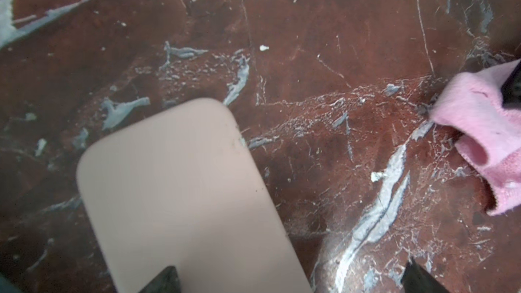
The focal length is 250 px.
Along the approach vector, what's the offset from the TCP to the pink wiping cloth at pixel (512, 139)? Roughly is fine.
It's 7 cm.
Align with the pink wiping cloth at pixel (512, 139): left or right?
Right!
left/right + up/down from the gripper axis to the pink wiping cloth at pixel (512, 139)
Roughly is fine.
Shift 13 cm to the right and 2 cm up.
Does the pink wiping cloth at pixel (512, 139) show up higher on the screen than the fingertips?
Yes.
